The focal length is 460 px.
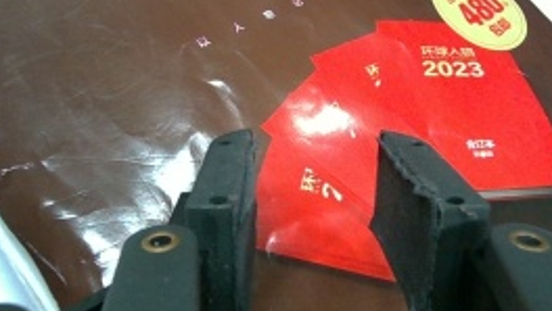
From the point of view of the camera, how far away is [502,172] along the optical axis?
140 mm

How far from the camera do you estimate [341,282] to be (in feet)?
0.36

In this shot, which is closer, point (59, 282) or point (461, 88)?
point (59, 282)

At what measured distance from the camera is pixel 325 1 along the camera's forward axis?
15.3 cm

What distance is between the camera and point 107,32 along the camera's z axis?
120mm

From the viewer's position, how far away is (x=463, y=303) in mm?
72

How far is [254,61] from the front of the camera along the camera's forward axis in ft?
0.43

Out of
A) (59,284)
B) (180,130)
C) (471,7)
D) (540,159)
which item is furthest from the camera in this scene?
(471,7)

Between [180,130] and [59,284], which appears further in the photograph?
[180,130]

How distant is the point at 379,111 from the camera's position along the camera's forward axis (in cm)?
13.6

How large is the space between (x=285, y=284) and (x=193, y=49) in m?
0.07

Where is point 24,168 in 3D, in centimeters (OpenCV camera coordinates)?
(-5.4, 0.3, 9.8)

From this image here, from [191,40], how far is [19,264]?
0.233 ft

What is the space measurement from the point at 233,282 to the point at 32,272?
1.78 inches

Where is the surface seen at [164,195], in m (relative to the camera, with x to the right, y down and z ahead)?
(-0.026, 0.009, 0.107)

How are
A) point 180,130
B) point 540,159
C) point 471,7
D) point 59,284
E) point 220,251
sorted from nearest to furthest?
point 220,251 → point 59,284 → point 180,130 → point 540,159 → point 471,7

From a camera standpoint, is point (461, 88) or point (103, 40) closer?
point (103, 40)

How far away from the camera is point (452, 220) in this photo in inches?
2.66

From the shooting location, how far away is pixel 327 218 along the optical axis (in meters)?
0.12

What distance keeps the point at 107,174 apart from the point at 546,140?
0.14m

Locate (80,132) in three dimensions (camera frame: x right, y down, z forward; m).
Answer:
(-0.046, -0.005, 0.106)
